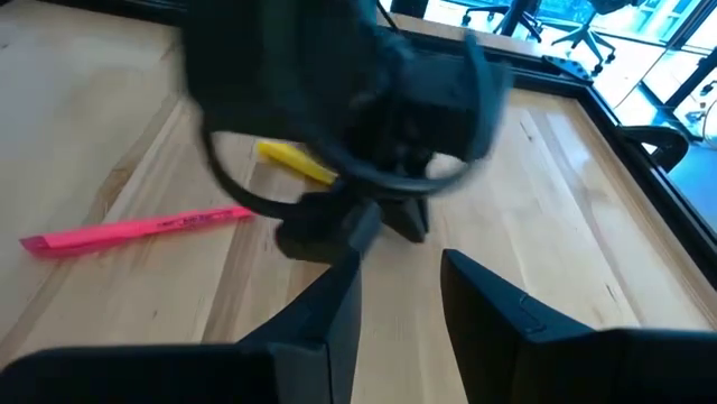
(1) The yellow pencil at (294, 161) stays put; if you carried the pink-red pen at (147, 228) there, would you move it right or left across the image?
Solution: right
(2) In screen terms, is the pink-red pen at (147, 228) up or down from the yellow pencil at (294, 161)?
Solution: down
